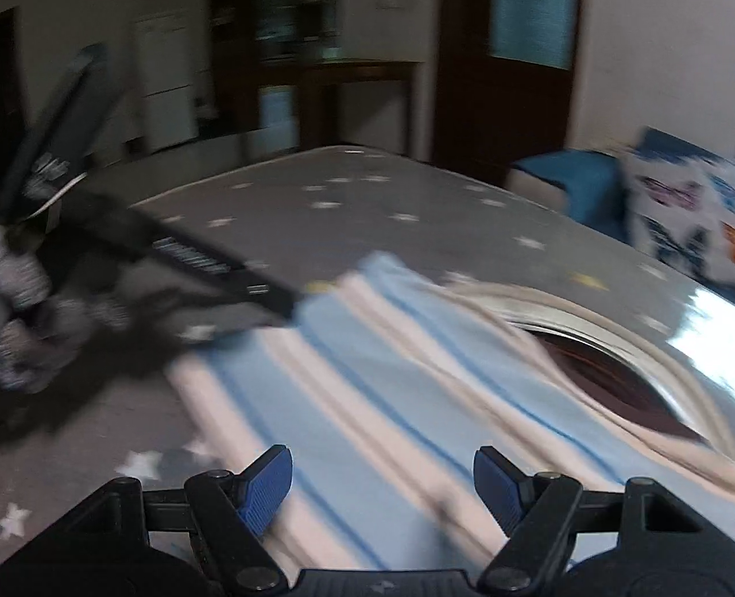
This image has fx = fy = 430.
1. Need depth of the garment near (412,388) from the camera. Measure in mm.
250 millimetres
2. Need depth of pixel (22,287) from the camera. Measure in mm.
152 millimetres
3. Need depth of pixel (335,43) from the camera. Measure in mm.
2383 millimetres
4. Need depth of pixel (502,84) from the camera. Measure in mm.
2109 millimetres
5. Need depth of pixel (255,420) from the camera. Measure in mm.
225 millimetres
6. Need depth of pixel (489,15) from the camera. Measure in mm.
2019 millimetres
